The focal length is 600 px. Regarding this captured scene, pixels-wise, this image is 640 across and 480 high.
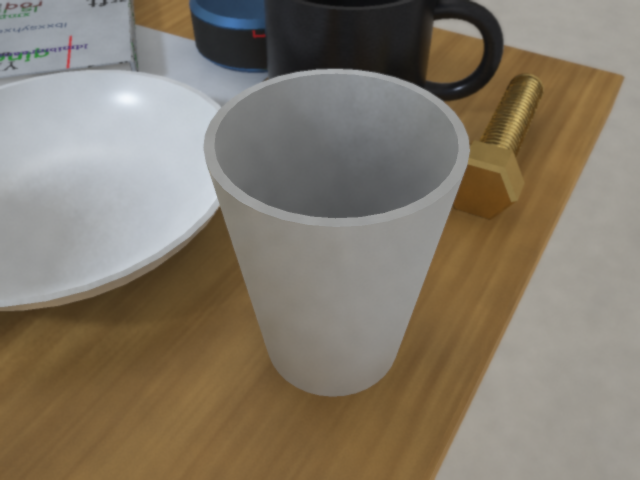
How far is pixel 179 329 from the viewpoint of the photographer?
238 mm

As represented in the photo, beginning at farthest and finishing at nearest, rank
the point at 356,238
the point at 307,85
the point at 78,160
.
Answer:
1. the point at 78,160
2. the point at 307,85
3. the point at 356,238

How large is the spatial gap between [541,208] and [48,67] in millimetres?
284

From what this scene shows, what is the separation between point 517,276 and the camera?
0.257m

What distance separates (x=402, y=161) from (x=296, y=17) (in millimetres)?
112

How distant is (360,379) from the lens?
20.9 cm

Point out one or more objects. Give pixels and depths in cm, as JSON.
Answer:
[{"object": "cup", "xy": [335, 168], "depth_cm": 21.2}, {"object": "bolt", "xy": [496, 165], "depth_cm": 26.1}]

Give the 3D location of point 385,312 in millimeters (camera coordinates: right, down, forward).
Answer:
(20, 22, 178)

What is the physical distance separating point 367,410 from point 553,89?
9.79 inches

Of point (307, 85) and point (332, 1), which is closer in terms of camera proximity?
point (307, 85)

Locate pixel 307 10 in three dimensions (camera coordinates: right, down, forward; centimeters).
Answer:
(-0.6, -10.3, 26.7)

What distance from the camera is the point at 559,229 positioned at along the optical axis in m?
1.555

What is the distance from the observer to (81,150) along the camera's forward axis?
310 mm

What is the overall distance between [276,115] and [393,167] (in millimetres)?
43

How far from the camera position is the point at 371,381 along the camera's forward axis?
0.707 feet

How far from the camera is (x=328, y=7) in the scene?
26.3cm

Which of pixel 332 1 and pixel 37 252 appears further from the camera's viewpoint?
pixel 332 1

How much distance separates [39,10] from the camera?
0.399 metres
